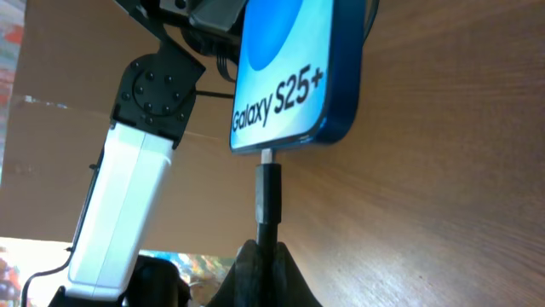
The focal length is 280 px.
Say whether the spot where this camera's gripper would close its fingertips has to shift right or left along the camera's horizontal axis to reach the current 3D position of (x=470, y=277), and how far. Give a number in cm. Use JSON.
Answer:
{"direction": "right", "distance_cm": 22.2}

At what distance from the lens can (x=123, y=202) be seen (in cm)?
25.3

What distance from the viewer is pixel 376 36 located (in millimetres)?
542

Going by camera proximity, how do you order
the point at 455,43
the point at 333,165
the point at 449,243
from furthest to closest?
1. the point at 333,165
2. the point at 455,43
3. the point at 449,243

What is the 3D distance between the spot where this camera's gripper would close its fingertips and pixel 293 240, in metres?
0.661

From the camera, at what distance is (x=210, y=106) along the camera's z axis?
90.0 centimetres

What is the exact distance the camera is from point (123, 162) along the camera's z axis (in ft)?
0.792

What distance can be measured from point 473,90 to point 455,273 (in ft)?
0.722

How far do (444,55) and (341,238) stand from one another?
35.2 cm

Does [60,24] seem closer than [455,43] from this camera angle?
No

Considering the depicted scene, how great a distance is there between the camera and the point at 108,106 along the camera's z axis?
0.789 metres

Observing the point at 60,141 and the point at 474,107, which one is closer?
the point at 474,107

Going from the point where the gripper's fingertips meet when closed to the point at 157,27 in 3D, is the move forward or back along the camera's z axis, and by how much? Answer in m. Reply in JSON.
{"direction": "forward", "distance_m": 0.112}

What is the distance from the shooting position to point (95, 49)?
2.488 feet

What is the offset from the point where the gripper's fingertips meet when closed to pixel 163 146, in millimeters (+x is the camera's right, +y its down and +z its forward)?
(-94, -41, 149)

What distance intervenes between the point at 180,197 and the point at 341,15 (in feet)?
3.001

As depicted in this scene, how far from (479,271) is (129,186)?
369mm

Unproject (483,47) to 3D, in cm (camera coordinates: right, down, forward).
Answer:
(26.2, -12.9, 33.6)

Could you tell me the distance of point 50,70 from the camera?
73.5 cm

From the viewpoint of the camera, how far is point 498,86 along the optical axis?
311 mm

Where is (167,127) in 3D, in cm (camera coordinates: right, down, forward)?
(-8.8, -2.2, 23.7)

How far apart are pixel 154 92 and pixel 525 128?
359mm

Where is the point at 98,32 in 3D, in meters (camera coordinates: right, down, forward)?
(-0.473, -0.330, 0.754)

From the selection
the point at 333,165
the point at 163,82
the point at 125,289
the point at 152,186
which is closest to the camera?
the point at 163,82

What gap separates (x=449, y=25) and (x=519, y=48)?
0.113m

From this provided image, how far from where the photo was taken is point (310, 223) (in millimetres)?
658

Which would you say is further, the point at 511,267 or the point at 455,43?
the point at 455,43
